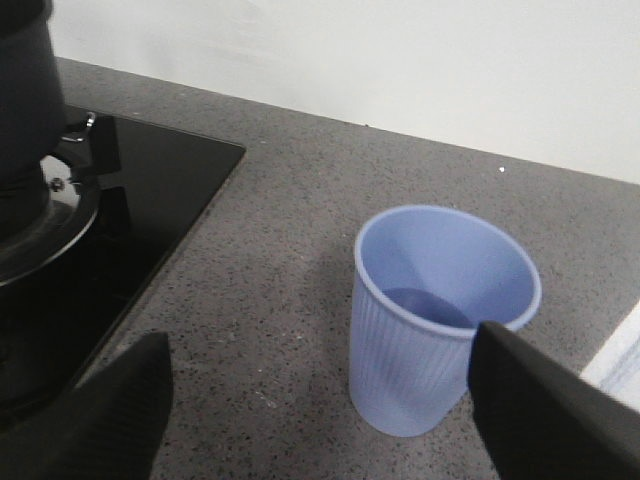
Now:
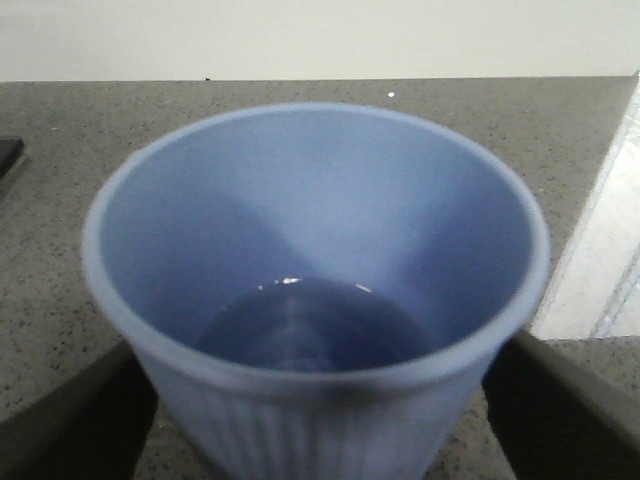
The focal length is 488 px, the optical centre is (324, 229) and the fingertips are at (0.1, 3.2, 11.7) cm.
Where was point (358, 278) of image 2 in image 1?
[445, 296]
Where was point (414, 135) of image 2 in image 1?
[491, 236]
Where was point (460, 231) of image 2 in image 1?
[506, 290]
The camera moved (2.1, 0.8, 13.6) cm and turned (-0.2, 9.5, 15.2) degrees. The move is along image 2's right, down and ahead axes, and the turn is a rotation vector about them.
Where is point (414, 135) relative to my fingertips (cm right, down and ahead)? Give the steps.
In image 1: (491, 236)
Lens distortion: small
With the camera's turn undone = (491, 236) rotated by (0.2, -9.5, -15.2) degrees = (402, 202)
Shift in y = 202 - 135 = 67 px
Pixels from centre = 202 - 229 = -27 px
Depth = (focal length · move down - pixels from centre · move ahead) / shift = (488 · 0.8 - (-27) · 13.6) / 67 = (390.4 - (-367.2)) / 67 = 757.6 / 67 = 11.3 cm
Right of the camera = (x - centre x) · depth / focal length = (414 - 324) · 11.3 / 488 = 2.1 cm
Down from the camera = (y - centre y) · depth / focal length = (135 - 229) · 11.3 / 488 = -2.2 cm
From the fingertips = (right, down, depth) - fingertips = (2.1, -2.2, 11.3) - (0.1, 3.2, 11.7) = (2.0, -5.4, -0.4) cm
Is that point where the fingertips would close? no
